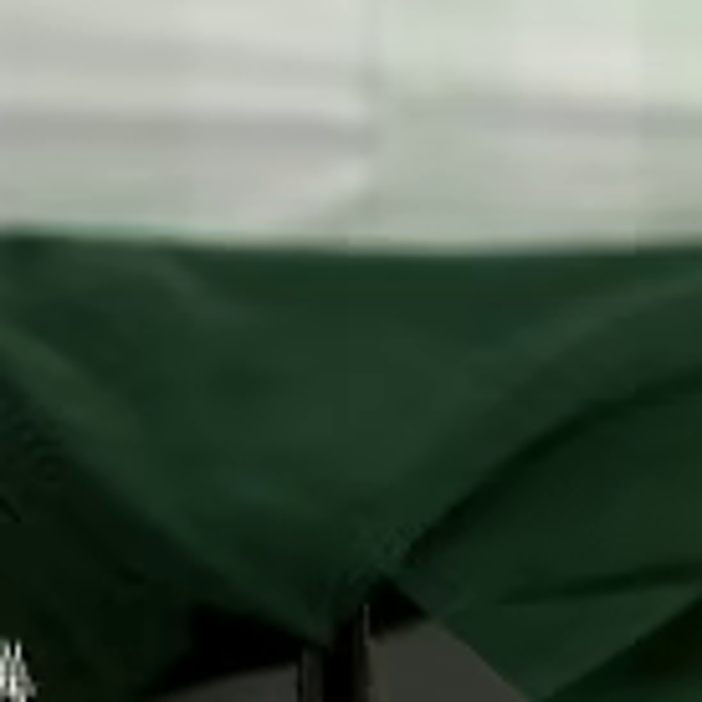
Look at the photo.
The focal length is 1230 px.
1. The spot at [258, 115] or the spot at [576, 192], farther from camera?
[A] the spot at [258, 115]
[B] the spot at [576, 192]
[B] the spot at [576, 192]
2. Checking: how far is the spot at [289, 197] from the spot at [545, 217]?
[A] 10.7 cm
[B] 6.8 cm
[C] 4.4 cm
[B] 6.8 cm
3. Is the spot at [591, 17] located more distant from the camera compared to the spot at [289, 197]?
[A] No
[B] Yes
[B] Yes
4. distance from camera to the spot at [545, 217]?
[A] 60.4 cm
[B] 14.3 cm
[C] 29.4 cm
[C] 29.4 cm
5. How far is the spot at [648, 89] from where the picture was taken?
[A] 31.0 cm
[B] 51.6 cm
[A] 31.0 cm
